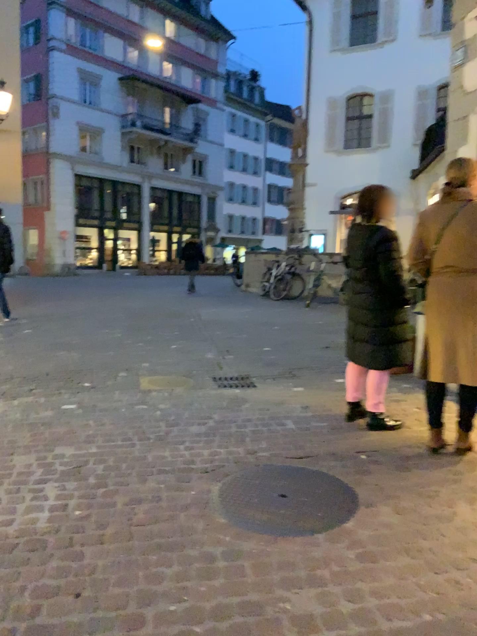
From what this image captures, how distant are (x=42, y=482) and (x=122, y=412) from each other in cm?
115

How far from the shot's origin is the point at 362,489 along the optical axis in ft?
8.81

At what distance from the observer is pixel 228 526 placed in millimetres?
2350

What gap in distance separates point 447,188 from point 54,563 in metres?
2.75

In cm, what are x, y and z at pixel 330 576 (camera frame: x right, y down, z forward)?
(35, 99, 198)

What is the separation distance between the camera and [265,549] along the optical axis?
2.18 metres

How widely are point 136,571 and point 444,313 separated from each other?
6.78 ft

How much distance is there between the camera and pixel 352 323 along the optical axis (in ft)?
11.6

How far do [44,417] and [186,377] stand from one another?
1.41 meters

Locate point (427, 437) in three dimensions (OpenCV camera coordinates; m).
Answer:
(1.20, 0.80, 3.35)

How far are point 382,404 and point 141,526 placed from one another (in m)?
2.15

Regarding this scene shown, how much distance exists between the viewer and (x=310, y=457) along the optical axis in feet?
10.2

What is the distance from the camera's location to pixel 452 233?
9.68ft

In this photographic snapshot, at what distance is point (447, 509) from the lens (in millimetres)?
2455

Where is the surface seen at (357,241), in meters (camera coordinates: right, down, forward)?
(0.79, -0.46, 3.46)

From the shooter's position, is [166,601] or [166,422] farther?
[166,422]

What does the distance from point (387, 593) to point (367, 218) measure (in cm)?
223

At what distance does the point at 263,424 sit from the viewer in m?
3.67

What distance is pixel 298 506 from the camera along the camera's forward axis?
8.29 ft
